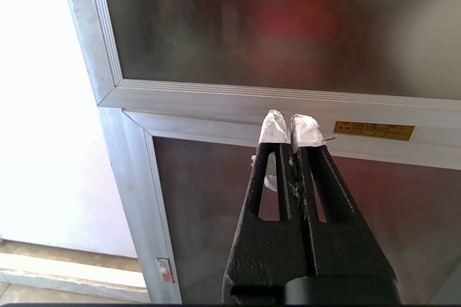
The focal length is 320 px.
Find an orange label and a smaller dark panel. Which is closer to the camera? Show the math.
Orange label: pixel (372, 130), depth ≈ 36.4 cm
Smaller dark panel: pixel (413, 213), depth ≈ 44.6 cm
Depths: 36.4 < 44.6
Closer to the camera: orange label
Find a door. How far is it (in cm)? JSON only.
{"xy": [266, 21], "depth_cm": 32.4}
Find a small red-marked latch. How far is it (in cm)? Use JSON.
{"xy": [163, 269], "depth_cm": 60.4}
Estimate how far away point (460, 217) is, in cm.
44.3
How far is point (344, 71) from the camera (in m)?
0.346
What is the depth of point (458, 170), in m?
0.390
